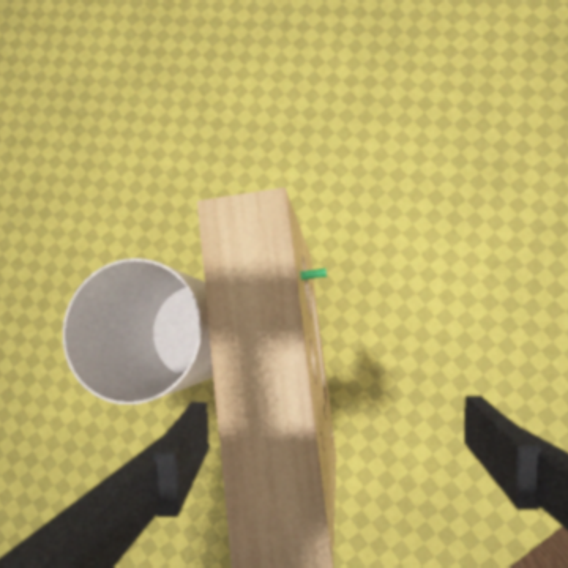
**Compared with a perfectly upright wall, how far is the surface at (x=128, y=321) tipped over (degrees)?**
1 degree

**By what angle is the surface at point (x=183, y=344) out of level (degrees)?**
0 degrees

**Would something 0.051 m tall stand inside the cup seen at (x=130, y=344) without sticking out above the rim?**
Yes

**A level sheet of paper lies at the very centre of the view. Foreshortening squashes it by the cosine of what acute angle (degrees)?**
10 degrees

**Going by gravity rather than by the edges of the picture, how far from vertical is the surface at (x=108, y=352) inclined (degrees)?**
0 degrees

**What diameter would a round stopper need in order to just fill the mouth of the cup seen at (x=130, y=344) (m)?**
0.077 m

